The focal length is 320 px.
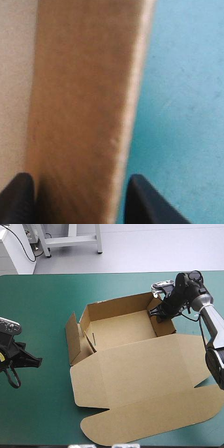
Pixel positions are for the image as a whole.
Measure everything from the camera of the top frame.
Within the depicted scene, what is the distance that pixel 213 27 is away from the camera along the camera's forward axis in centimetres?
16.3

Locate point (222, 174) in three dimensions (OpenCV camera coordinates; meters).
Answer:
(0.056, 0.032, 0.175)

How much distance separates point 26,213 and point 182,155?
0.096m

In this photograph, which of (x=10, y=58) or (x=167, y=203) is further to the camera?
(x=10, y=58)

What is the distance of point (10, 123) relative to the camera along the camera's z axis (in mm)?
170

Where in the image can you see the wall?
(84,101)

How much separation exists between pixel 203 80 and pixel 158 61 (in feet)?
0.080

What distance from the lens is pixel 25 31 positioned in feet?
0.530

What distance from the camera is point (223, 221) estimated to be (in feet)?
0.585

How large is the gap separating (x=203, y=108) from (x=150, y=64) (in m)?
0.035

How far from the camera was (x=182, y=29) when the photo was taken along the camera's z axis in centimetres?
16.4

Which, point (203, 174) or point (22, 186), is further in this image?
point (203, 174)

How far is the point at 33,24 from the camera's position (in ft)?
0.525

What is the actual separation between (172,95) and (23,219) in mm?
100

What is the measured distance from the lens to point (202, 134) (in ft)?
0.563

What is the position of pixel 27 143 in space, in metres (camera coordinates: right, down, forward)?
(-0.043, 0.016, 0.161)

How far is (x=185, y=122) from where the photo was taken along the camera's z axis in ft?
0.559
